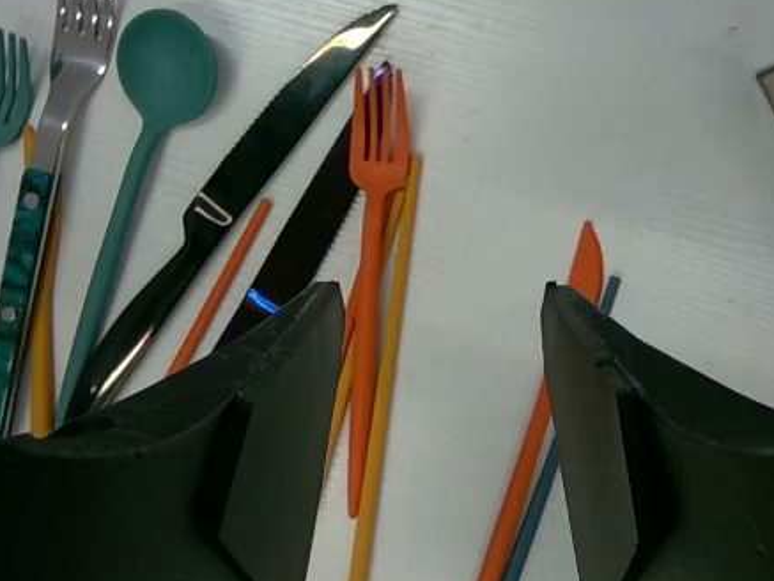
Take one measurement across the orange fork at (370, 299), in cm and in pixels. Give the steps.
Actual size ≈ 17.4 cm
Edge pixels: (358, 509), (385, 72)
Size in the image = √((385 − 358)² + (509 − 72)²) = 438 px
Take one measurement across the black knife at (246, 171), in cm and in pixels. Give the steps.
Actual size ≈ 19.9 cm
Edge pixels: (66, 415), (360, 18)
Size in the image = √((360 − 66)² + (415 − 18)²) = 494 px
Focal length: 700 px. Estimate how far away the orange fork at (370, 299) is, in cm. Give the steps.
Distance from the camera = focal length × actual size / size in the image = 700 × 17.4 / 438 = 27.8 cm
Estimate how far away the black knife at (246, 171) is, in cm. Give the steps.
Distance from the camera = focal length × actual size / size in the image = 700 × 19.9 / 494 = 28.2 cm
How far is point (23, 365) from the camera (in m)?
0.283
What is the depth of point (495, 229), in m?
0.274
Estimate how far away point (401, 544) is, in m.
0.280
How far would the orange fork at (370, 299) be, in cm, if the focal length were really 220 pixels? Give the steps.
Distance from the camera = focal length × actual size / size in the image = 220 × 17.4 / 438 = 8.7 cm
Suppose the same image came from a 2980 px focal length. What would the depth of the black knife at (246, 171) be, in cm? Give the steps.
Distance from the camera = focal length × actual size / size in the image = 2980 × 19.9 / 494 = 120.0 cm
